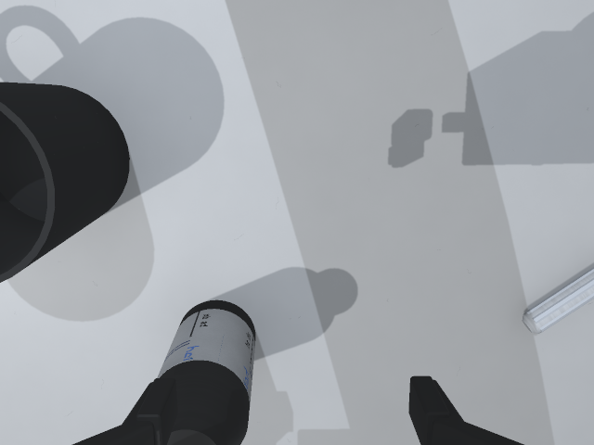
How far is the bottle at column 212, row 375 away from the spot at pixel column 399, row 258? approximately 5.9 inches
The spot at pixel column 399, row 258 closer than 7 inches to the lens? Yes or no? no
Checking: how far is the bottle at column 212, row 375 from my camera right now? approximately 10.1 inches
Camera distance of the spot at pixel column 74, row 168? approximately 9.3 inches
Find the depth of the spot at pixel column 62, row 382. approximately 14.0 inches
